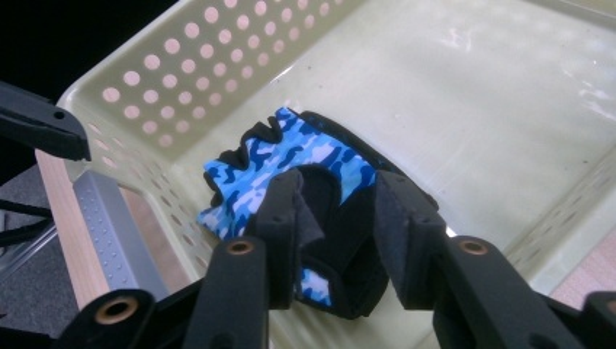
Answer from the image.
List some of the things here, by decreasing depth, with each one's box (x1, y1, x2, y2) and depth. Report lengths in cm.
cream plastic basket: [60, 0, 616, 348], 17.7 cm
blue camouflage glove: [198, 108, 401, 318], 13.7 cm
gray metal bracket: [74, 170, 169, 300], 11.2 cm

